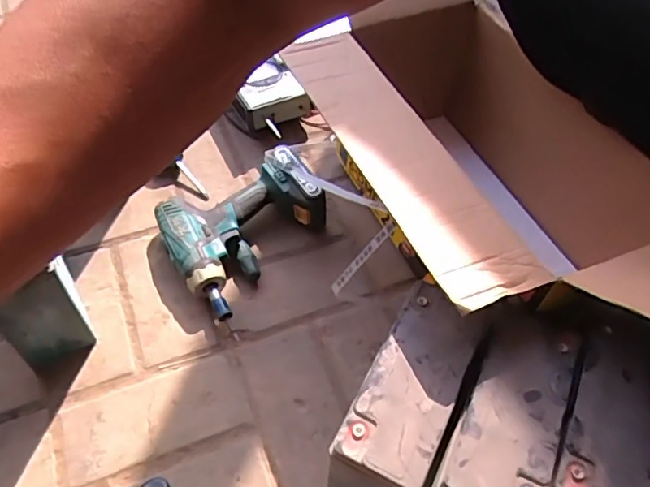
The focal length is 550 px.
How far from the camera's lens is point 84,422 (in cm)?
58.5

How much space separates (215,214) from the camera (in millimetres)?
709

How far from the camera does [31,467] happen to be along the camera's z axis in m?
0.556

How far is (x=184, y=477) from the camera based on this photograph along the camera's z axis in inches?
22.06

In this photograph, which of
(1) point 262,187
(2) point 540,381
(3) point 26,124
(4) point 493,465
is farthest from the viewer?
(1) point 262,187

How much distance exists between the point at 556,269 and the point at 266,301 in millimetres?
373

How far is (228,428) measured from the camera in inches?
23.21

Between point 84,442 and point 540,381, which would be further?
point 84,442

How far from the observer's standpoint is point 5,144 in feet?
0.625

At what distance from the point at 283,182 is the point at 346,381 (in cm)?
26.7

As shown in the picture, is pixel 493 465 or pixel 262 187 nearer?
pixel 493 465

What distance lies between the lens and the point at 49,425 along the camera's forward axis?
58.3 centimetres

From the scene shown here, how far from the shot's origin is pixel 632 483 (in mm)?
410

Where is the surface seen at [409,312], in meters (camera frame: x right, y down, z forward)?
(0.076, 0.061, 0.488)

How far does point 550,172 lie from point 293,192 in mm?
351

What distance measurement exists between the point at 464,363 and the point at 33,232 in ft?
1.172

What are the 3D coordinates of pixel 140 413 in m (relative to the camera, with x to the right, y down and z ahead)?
(-0.199, 0.184, 0.594)

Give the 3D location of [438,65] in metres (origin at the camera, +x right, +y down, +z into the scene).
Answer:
(0.160, -0.252, 0.775)

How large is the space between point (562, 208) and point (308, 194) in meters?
0.344

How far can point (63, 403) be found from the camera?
1.962 feet

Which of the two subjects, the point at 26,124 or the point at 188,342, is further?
the point at 188,342

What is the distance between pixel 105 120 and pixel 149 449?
460 millimetres

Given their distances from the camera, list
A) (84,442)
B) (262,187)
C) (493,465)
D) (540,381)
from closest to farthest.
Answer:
(493,465), (540,381), (84,442), (262,187)
